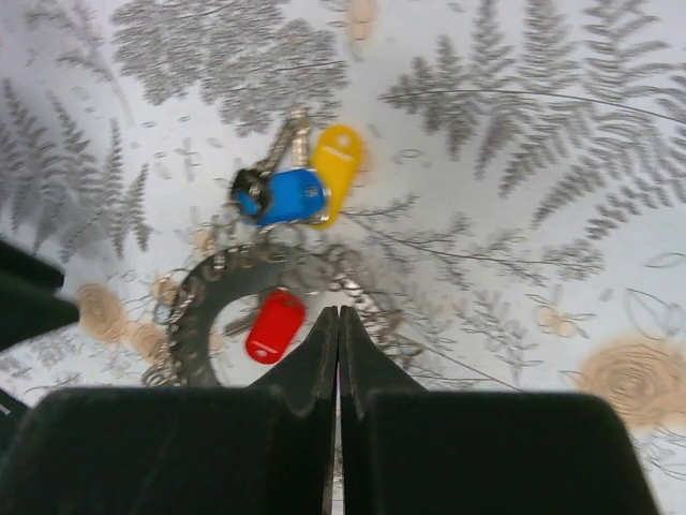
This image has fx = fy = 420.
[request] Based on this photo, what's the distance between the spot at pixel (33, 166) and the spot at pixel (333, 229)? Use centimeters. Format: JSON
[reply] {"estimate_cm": 18.4}
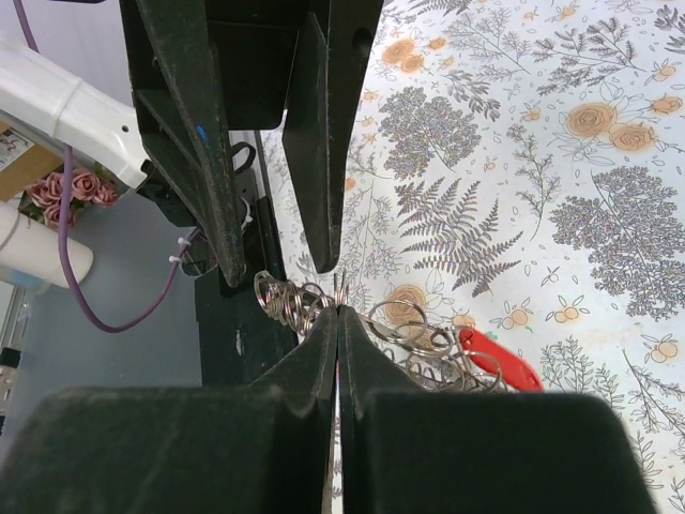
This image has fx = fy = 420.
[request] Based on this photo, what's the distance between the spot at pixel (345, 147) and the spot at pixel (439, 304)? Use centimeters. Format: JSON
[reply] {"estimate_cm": 24.8}
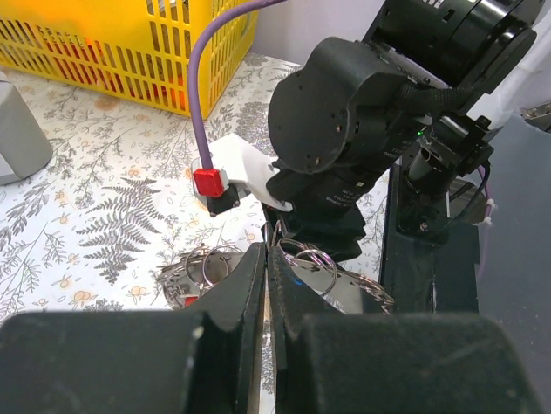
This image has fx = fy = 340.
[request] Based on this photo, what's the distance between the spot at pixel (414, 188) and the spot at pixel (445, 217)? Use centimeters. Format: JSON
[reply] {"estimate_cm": 5.9}
